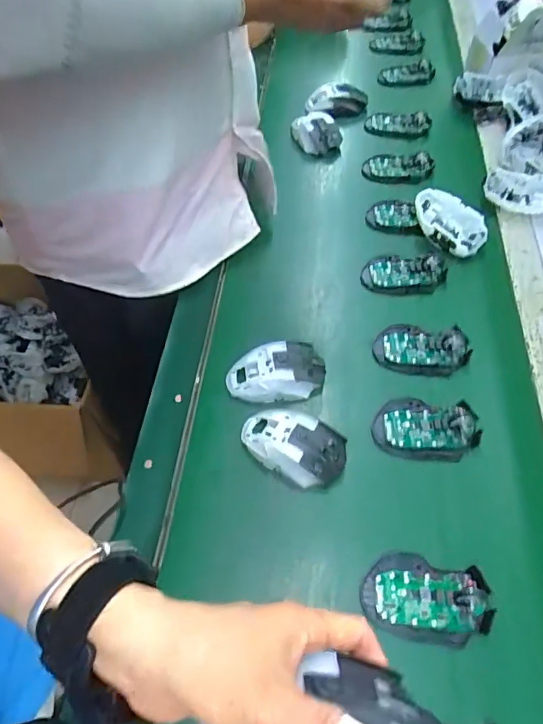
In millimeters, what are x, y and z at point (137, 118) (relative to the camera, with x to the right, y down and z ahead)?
(-124, -225, 474)

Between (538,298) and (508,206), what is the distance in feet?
0.598

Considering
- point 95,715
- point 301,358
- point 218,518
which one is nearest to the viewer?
point 95,715

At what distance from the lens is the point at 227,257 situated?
746 mm

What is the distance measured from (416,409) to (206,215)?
365 millimetres

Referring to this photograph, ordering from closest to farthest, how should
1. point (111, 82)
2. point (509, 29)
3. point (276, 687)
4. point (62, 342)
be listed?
point (276, 687) → point (111, 82) → point (509, 29) → point (62, 342)

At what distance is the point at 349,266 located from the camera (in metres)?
0.750

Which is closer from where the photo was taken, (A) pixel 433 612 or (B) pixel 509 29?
(A) pixel 433 612

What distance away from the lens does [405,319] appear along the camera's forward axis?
2.209 feet

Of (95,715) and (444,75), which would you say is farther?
(444,75)

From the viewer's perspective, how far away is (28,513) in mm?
267

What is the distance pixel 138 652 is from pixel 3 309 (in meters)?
1.289

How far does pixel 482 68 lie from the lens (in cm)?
95.3

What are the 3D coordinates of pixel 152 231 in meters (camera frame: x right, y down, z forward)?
(-0.144, -0.158, 0.620)

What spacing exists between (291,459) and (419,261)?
1.158 ft

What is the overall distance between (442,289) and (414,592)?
40.1 centimetres

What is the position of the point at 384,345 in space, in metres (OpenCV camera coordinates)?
(0.142, -0.021, 0.641)

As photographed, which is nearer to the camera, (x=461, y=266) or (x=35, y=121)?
(x=35, y=121)

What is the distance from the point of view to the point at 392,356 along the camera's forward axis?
2.074 feet

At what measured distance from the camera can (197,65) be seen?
0.472m

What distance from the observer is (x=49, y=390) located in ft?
3.917

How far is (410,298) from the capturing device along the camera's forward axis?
2.287 feet

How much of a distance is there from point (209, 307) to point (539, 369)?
16.68 inches
